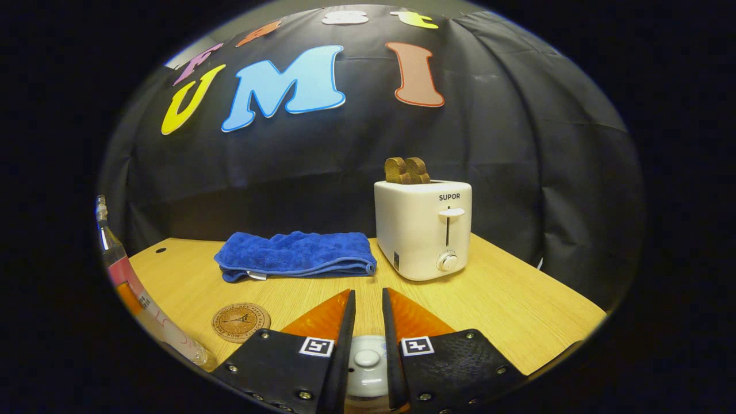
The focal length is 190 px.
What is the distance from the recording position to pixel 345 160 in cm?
39.3

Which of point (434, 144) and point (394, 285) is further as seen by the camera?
point (434, 144)

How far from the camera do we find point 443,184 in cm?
24.0

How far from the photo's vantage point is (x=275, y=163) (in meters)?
0.371

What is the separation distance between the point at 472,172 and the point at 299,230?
1.595 ft

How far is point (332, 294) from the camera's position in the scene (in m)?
0.232

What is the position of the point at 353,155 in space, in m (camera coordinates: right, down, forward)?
(-0.033, -0.142, 0.393)

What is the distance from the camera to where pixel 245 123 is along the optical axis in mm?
335

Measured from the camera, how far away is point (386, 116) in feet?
1.274

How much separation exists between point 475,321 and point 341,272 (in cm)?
21.8

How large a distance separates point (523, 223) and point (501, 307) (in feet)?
1.213

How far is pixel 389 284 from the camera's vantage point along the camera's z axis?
25.2cm

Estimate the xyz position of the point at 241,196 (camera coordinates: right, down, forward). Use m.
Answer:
(-0.318, -0.042, 0.379)

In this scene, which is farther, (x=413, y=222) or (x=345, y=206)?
(x=345, y=206)

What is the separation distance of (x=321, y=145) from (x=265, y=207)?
0.688ft

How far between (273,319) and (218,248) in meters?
0.364

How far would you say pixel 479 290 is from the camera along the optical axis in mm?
203

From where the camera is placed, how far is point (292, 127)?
0.358 m

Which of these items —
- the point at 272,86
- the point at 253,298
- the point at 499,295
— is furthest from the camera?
the point at 272,86

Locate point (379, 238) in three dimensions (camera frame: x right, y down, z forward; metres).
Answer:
(0.024, 0.064, 0.386)

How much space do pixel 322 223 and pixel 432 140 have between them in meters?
0.360

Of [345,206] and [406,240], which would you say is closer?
[406,240]

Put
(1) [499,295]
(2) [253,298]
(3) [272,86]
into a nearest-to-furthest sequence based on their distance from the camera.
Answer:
(1) [499,295] → (2) [253,298] → (3) [272,86]
